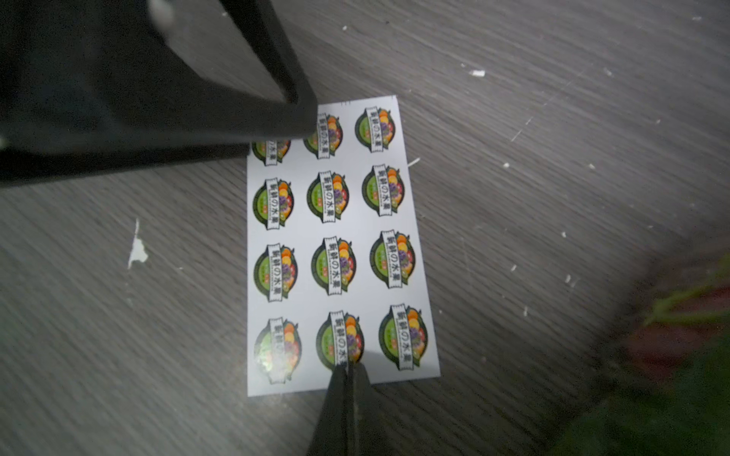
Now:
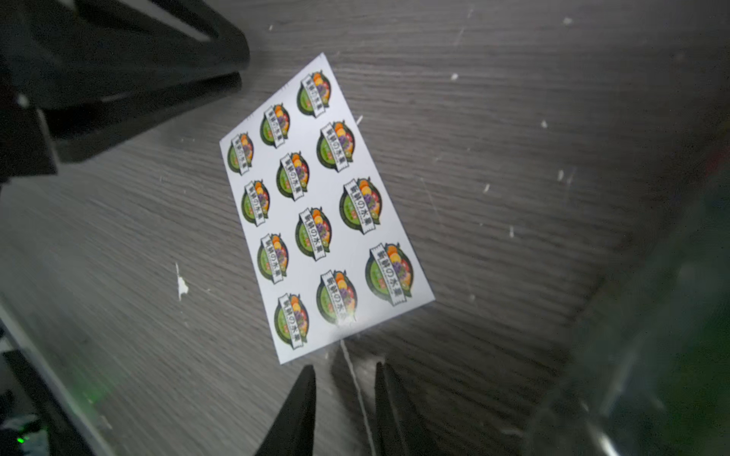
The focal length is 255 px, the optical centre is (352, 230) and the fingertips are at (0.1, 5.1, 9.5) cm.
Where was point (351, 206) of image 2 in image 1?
[383, 256]
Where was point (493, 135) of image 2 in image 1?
[526, 226]
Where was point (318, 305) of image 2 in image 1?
[317, 344]
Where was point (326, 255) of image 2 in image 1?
[342, 294]
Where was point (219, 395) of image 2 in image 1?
[157, 405]
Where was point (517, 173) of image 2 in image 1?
[538, 264]
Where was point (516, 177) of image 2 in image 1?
[536, 267]
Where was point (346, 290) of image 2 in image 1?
[353, 338]
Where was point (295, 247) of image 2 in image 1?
[309, 271]
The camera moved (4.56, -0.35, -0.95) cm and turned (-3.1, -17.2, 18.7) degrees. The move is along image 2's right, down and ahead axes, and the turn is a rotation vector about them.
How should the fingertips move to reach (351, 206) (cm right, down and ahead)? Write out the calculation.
Same point in image 1: (383, 256)
Lens distortion: small
Corrected for the turn = (383, 256) rotated by (3.1, 17.2, -18.7) degrees = (470, 218)
Shift in x = 470 - 351 = 119 px
Pixels from centre = 470 - 352 = 118 px
Depth = (focal length * move right - pixels from centre * move ahead) / shift = (255 * 4.56 - 118 * (-0.95)) / 119 = (1162.8 - (-112.1)) / 119 = 1274.9 / 119 = 10.7 cm
Right of the camera = (x - centre x) * depth / focal length = (351 - 352) * 10.7 / 255 = 0.0 cm
Down from the camera = (y - centre y) * depth / focal length = (206 - 230) * 10.7 / 255 = -1.0 cm
Offset = (right, down, depth) - fingertips = (0.0, -1.0, 10.7) - (0.1, 5.1, 9.5) = (-0.1, -6.1, 1.2) cm
If I closed now, would that point be between the fingertips? no
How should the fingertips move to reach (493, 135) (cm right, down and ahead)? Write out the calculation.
Same point in image 1: (526, 226)
Lens distortion: small
Corrected for the turn = (526, 226) rotated by (3.1, 17.2, -18.7) degrees = (656, 119)
Shift in x = 656 - 493 = 163 px
Pixels from centre = 656 - 352 = 304 px
Depth = (focal length * move right - pixels from centre * move ahead) / shift = (255 * 4.56 - 304 * (-0.95)) / 163 = (1162.8 - (-288.8)) / 163 = 1451.6 / 163 = 8.9 cm
Right of the camera ~ 5.0 cm
Down from the camera ~ -3.1 cm
Offset = (right, down, depth) - fingertips = (5.0, -3.1, 8.9) - (0.1, 5.1, 9.5) = (4.9, -8.2, -0.6) cm
If I closed now, would that point be between the fingertips? no
